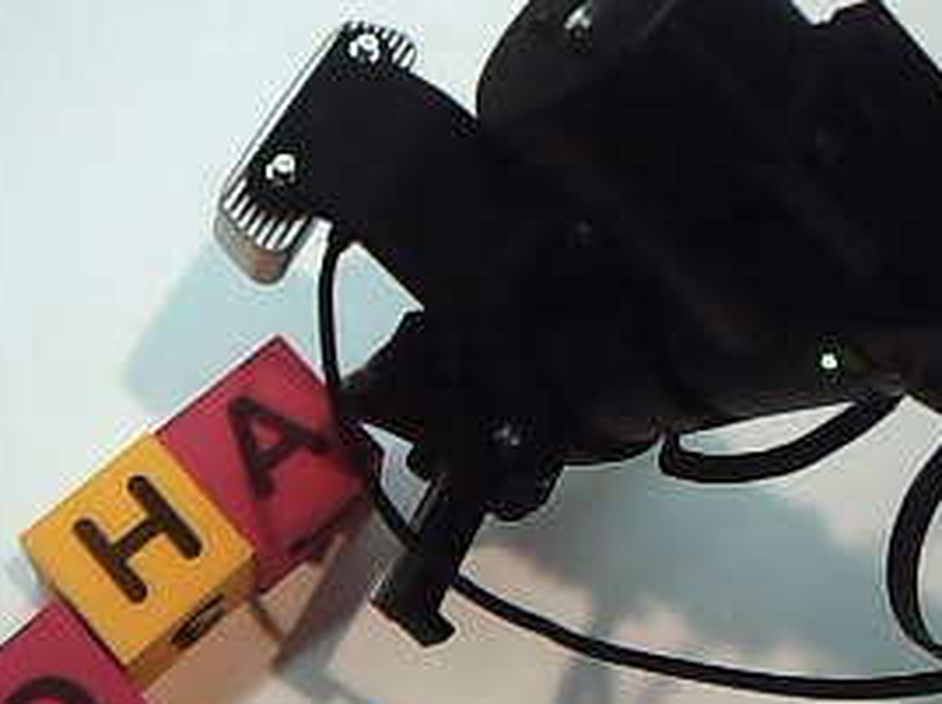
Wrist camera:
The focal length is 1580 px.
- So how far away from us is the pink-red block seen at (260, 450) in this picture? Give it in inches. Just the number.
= 19.0
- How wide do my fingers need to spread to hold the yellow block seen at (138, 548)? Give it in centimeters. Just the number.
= 5.0
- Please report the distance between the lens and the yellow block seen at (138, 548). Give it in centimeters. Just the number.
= 47.2
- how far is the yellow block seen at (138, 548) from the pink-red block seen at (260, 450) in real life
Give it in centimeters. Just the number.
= 4.7
